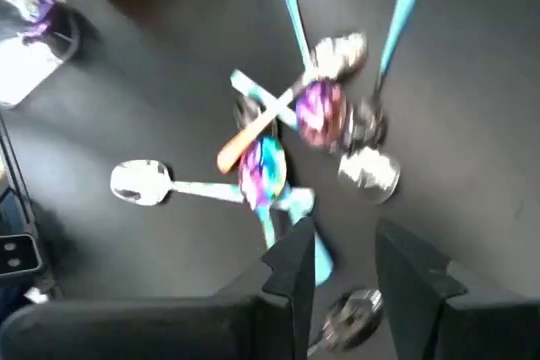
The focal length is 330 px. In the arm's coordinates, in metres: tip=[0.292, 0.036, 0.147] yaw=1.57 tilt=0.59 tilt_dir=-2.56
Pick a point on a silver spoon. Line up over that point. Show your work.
Silver spoon: pixel (354, 315)
Spot straight below the gripper: (400, 225)
Error right in the picture ~ -0.036 m
Error up in the picture ~ -0.068 m
Picture right, in the arm's axes = (cos(yaw), sin(yaw)) = (cos(1.57), sin(1.57)) = (0.001, 1.000)
Picture up, in the arm's axes = (-sin(yaw), cos(yaw)) = (-1.000, 0.001)
Move = error right * picture right + error up * picture up = -0.036 * (0.001, 1.000) + (-0.068) * (-1.000, 0.001) = (0.068, -0.036) m
Goal = tip + move = (0.292, 0.036) + (0.068, -0.036) = (0.360, 0.000) m
Length of the move = sqrt(0.068**2 + (-0.036)**2) = 0.077 m
Lined up before the move (within 0.02 m)? 0.077 >= 0.02, so no
